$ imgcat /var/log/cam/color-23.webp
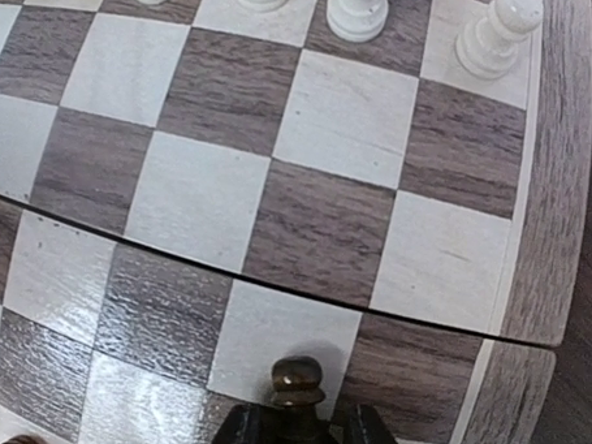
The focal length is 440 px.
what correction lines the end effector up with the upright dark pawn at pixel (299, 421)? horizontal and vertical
0.001 meters to the left; 0.005 meters up
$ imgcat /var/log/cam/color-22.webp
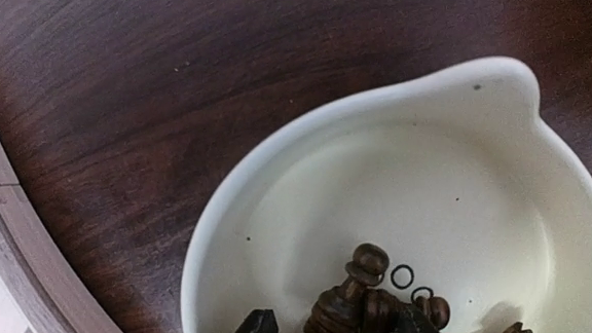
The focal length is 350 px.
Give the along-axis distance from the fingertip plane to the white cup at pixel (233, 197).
0.008 meters
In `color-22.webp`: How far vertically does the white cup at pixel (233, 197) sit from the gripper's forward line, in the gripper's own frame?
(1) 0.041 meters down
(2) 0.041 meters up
2
